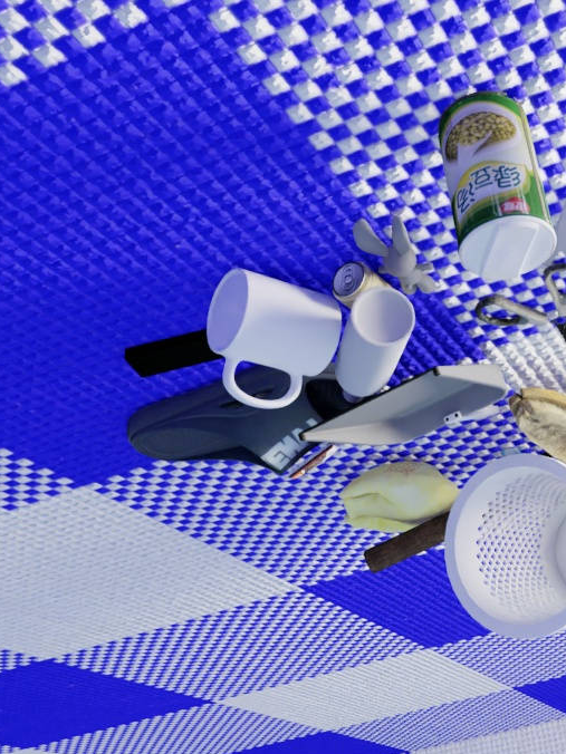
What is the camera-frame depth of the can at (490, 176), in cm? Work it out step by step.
Edge pixels: (468, 94), (515, 278)
True span parallel to the image plane ≈ 13.4 cm
Span in pixels = √((515 - 468)² + (278 - 94)²) = 190 px
Focal length ≈ 1020 px
Distance from the camera = focal length × true span / span in pixels = 1020 × 13.4 / 190 = 71.9 cm
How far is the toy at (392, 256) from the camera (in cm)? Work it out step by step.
Edge pixels: (360, 218), (411, 295)
True span parallel to the image plane ≈ 7.7 cm
Span in pixels = √((411 - 360)² + (295 - 218)²) = 92 px
Distance from the camera = focal length × true span / span in pixels = 1020 × 7.7 / 92 = 85.4 cm
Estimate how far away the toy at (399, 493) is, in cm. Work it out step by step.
Edge pixels: (346, 522), (448, 478)
True span parallel to the image plane ≈ 13.8 cm
Span in pixels = √((448 - 346)² + (522 - 478)²) = 111 px
Distance from the camera = focal length × true span / span in pixels = 1020 × 13.8 / 111 = 126.8 cm
